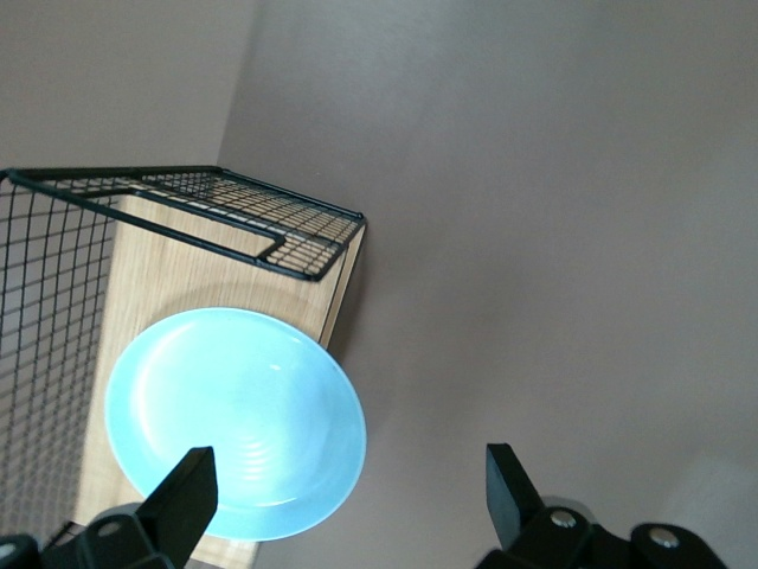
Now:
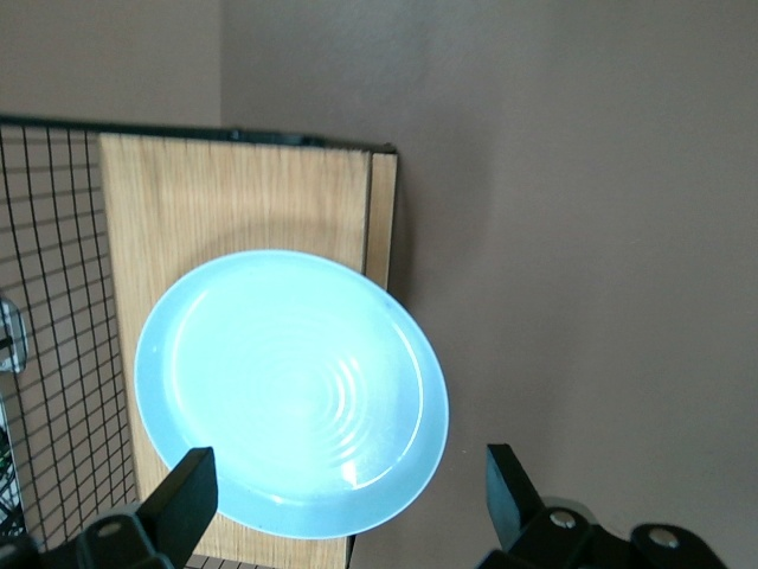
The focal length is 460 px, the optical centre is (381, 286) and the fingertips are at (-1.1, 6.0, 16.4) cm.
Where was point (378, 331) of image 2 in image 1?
[321, 386]
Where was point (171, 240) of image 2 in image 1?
[166, 276]
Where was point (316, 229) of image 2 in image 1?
[291, 298]
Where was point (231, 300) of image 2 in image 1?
[208, 338]
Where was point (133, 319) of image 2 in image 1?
[116, 332]
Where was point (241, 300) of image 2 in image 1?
[216, 340]
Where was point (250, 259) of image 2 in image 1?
[233, 312]
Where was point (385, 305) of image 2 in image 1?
[331, 369]
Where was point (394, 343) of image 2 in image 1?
[332, 397]
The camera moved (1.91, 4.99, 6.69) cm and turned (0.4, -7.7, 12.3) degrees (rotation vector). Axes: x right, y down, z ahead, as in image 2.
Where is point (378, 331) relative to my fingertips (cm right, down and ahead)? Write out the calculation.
Same point in image 1: (321, 386)
Lens distortion: small
Without the rotation = (321, 386) rotated by (-0.4, 7.7, -12.3) degrees = (406, 393)
Disparity in y = 393 − 331 = 62 px
Pixels from centre = 393 − 286 = 107 px
Depth = (focal length × move down − pixels from centre × move ahead) ÷ disparity = (460 × 4.99 − 107 × 6.69) ÷ 62 = (2295.4 − 715.83) ÷ 62 = 1579.57 ÷ 62 = 25.5 cm
Right of the camera = (x − centre x) × depth ÷ focal length = (378 − 381) × 25.5 ÷ 460 = -0.2 cm
Down from the camera = (y − centre y) × depth ÷ focal length = (331 − 286) × 25.5 ÷ 460 = 2.5 cm
Offset = (right, down, depth) − fingertips = (-0.2, 2.5, 25.5) − (-1.1, 6.0, 16.4) = (0.9, -3.5, 9.1) cm
If I closed now, would that point be between the fingertips? no
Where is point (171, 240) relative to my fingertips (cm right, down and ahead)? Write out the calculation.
Same point in image 1: (166, 276)
Lens distortion: small
Without the rotation = (166, 276) rotated by (-0.4, 7.7, -12.3) degrees = (240, 317)
Disparity in y = 317 − 240 = 77 px
Pixels from centre = 317 − 286 = 31 px
Depth = (focal length × move down − pixels from centre × move ahead) ÷ disparity = (460 × 4.99 − 31 × 6.69) ÷ 77 = (2295.4 − 207.39) ÷ 77 = 2088.01 ÷ 77 = 27.1 cm
Right of the camera ≈ -12.5 cm
Down from the camera ≈ -2.8 cm
Offset = (right, down, depth) − fingertips = (-12.5, -2.8, 27.1) − (-1.1, 6.0, 16.4) = (-11.4, -8.8, 10.7) cm
If I closed now, would that point be between the fingertips? no
